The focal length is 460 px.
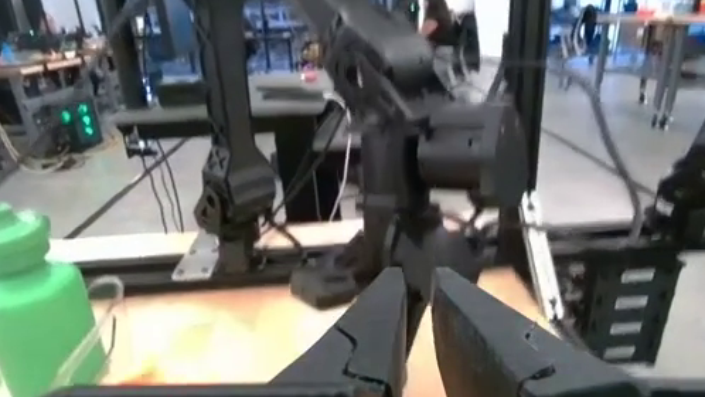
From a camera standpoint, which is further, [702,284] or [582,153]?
[582,153]

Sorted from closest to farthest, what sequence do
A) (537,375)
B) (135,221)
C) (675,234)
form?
(537,375)
(675,234)
(135,221)

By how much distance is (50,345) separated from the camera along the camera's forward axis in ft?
1.19

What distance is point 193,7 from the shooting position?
47.5 centimetres

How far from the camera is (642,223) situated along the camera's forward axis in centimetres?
63.6

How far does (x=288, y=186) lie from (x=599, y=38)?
483.1cm

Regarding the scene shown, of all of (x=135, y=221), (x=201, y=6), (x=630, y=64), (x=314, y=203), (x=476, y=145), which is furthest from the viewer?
(x=630, y=64)

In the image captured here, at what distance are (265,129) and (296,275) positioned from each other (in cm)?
61.6

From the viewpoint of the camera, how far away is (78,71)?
4.68 m

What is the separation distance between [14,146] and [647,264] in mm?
4692

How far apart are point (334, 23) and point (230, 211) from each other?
0.29 meters

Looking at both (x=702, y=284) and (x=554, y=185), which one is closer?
(x=702, y=284)

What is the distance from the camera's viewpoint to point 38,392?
1.218ft

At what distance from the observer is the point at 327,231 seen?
0.70m

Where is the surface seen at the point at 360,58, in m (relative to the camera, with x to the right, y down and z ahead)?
(0.006, -0.100, 0.332)

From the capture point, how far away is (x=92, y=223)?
2.88 m

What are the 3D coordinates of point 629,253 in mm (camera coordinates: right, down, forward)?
(365, 72, 586)

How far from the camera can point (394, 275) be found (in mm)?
100

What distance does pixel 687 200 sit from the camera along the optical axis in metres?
0.57

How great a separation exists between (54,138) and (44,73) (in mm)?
635

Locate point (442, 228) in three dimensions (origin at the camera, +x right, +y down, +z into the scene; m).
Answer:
(0.068, 0.023, 0.342)

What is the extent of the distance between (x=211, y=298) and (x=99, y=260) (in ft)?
0.63

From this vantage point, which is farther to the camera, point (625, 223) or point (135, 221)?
point (135, 221)
